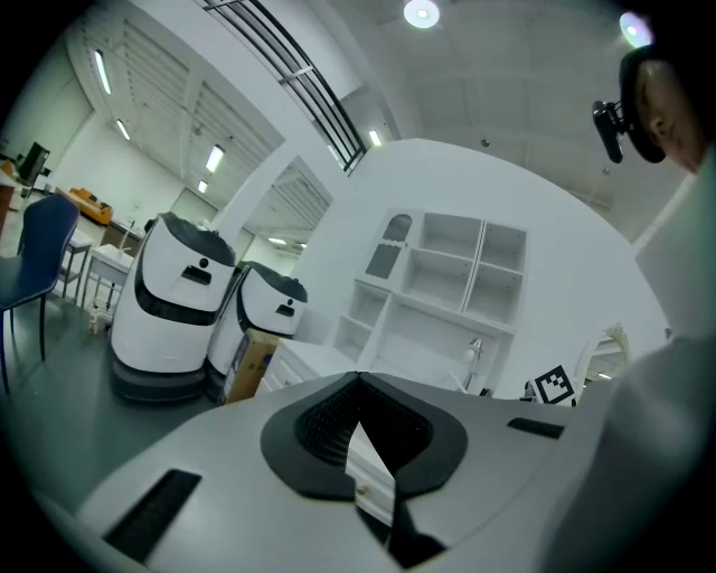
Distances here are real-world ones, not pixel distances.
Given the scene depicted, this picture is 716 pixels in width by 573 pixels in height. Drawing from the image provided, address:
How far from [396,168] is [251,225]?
5796mm

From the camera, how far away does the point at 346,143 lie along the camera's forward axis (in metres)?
2.170

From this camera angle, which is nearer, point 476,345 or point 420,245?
point 476,345

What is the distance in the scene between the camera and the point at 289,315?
1.227 metres

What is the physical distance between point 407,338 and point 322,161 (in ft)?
7.191

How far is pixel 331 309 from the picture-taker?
147.9 centimetres

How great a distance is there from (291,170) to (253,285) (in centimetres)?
202.0

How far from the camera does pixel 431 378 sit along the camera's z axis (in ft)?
2.983

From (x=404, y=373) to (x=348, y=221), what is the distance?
1591 millimetres

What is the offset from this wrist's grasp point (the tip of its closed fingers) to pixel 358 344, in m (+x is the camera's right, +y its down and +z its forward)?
(0.005, 0.360, 1.085)

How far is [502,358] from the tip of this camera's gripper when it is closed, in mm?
937

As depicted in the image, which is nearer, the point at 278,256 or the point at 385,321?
the point at 385,321

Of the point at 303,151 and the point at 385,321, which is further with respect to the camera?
the point at 303,151

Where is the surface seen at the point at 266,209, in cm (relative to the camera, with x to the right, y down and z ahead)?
(-231.2, -200.5, 382.9)

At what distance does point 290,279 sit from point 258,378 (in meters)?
0.719

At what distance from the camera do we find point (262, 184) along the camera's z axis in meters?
1.427

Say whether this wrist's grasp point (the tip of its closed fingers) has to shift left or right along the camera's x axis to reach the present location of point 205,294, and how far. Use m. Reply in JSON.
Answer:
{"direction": "left", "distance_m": 0.845}

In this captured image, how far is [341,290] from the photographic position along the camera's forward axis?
1500 millimetres

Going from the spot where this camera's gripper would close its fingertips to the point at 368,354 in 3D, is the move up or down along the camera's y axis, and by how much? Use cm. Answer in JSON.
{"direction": "down", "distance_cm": 35.0}

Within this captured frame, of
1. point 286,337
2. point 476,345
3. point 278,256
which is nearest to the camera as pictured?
point 476,345

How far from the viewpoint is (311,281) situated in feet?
5.694

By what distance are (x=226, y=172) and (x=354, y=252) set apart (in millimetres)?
3721

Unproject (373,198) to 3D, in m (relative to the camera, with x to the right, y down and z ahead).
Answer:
(0.185, -1.012, 1.784)

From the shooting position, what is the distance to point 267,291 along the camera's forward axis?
107.9 centimetres

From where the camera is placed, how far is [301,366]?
67.2cm

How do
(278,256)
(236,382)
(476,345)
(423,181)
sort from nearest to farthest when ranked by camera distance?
(476,345) < (236,382) < (423,181) < (278,256)

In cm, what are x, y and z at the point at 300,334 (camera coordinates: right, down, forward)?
(-54.2, 44.8, 155.0)
